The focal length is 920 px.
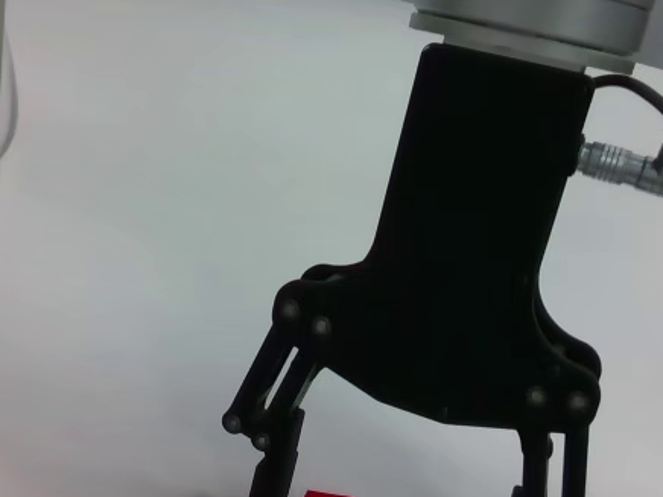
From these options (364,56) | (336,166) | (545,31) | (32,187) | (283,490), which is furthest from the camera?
(364,56)

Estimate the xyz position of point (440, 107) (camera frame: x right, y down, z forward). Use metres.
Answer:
(0.025, -0.033, 0.220)

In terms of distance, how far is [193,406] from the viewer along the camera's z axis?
324 millimetres

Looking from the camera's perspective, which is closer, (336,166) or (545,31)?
(545,31)

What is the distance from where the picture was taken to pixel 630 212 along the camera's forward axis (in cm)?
52.9

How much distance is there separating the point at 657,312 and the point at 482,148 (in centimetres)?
26.0

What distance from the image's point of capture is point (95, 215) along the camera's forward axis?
41.0cm

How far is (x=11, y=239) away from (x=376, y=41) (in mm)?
368

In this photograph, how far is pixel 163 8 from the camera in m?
0.64

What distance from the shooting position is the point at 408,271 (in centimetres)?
23.1

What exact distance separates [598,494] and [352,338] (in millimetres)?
144

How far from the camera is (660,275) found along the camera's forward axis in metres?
0.48

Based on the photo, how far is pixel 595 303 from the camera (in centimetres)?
44.1

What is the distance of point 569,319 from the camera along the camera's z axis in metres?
0.42

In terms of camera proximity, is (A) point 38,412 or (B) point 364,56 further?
(B) point 364,56

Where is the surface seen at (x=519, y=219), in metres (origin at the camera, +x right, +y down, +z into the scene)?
(0.044, -0.007, 0.222)

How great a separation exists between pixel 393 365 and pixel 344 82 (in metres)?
0.39

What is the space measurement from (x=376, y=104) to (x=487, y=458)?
0.978ft

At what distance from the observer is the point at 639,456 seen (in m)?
0.36

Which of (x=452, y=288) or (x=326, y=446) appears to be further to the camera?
(x=326, y=446)

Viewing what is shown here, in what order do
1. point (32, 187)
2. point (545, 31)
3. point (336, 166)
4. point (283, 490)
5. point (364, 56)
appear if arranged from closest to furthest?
point (545, 31)
point (283, 490)
point (32, 187)
point (336, 166)
point (364, 56)

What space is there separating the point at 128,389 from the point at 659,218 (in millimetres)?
333

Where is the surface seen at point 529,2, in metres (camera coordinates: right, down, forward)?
(0.044, -0.055, 0.211)
